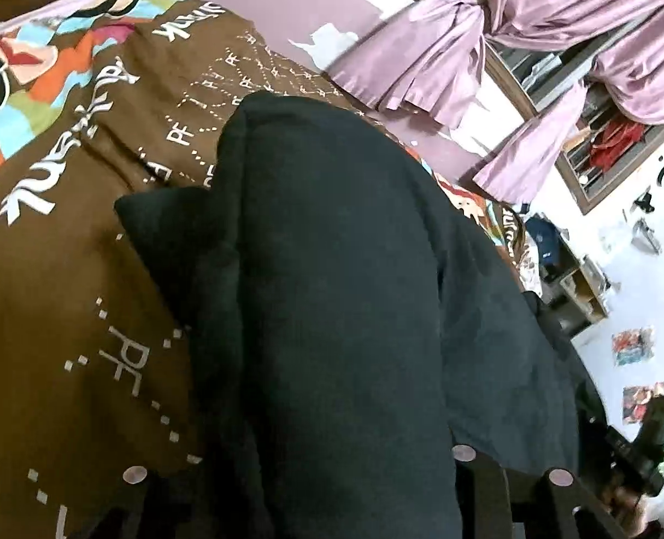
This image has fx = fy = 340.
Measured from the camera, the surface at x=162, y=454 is 4.7 inches away.
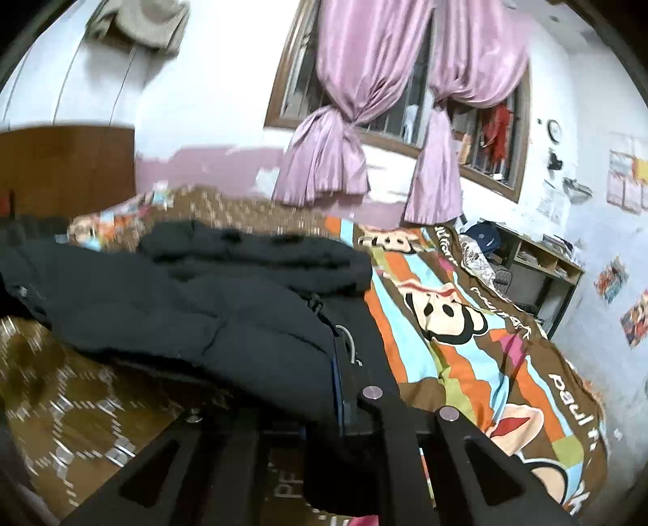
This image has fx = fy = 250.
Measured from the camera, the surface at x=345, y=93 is 41.1 inches away.
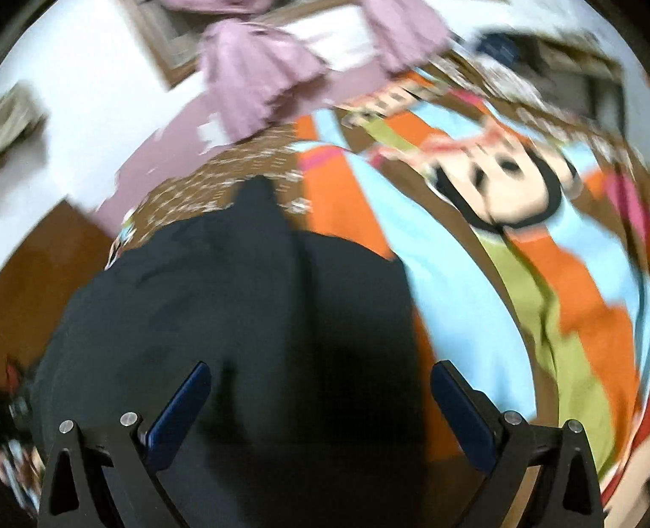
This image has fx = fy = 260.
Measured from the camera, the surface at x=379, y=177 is 12.7 inches away.
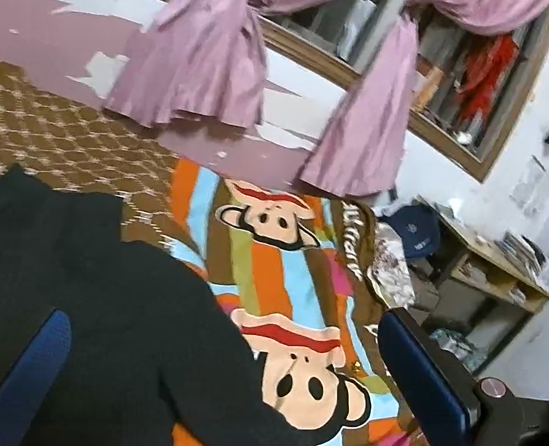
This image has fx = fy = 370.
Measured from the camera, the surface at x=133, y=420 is 12.7 inches away.
